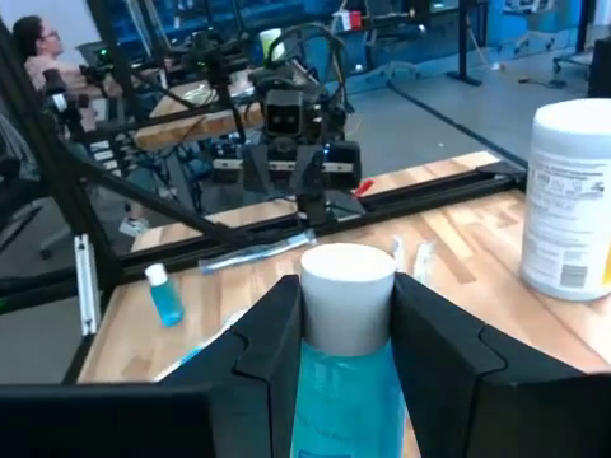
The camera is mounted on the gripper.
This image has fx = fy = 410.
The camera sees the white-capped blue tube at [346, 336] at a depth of 9.6 cm.
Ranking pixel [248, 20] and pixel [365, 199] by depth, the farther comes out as pixel [248, 20].
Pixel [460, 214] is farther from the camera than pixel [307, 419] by 59.7 cm.
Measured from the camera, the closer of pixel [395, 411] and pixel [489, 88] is pixel [395, 411].
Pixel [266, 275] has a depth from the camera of 65.1 cm.
